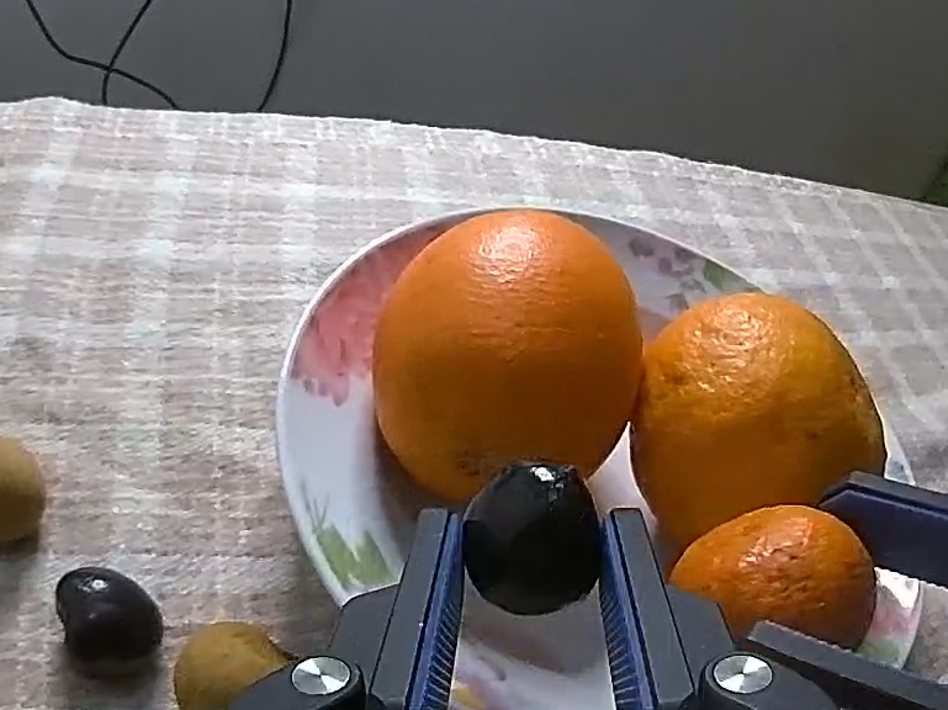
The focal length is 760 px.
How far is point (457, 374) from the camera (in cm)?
15.2
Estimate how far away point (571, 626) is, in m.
0.170
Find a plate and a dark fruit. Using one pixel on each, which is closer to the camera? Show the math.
Plate: at (529, 688), depth ≈ 14.1 cm
Dark fruit: at (529, 526), depth ≈ 11.3 cm
Comparison: 11.3 < 14.1
Closer to the camera: dark fruit
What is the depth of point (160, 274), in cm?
21.9
